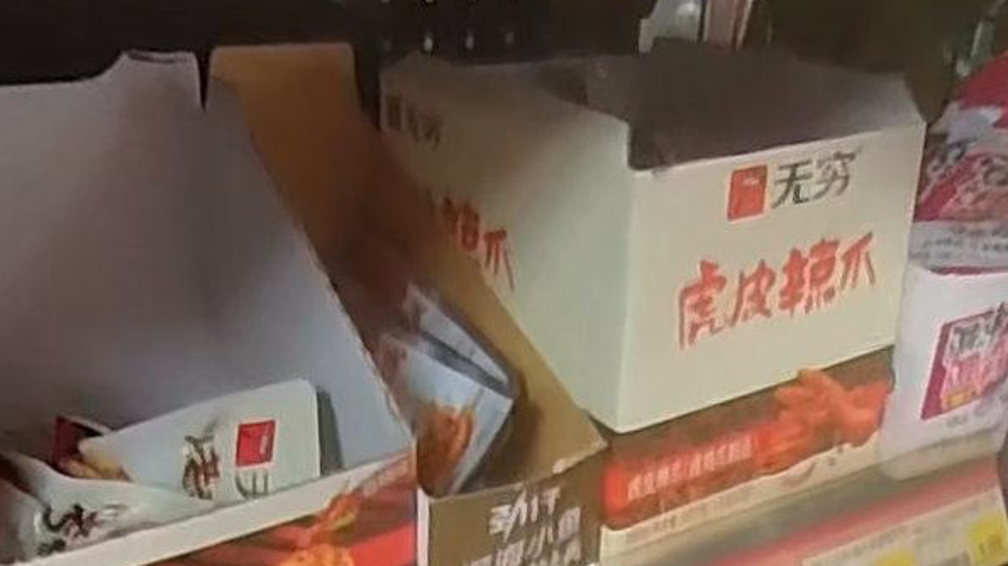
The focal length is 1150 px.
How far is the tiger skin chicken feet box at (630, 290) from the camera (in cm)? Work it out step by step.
Edge pixels: (380, 125), (925, 125)
Actual size ≈ 21.9 cm
Apparent size = 925 − 380 = 545 px
Distance = focal length × actual size / apparent size = 1150 × 21.9 / 545 = 46.2 cm
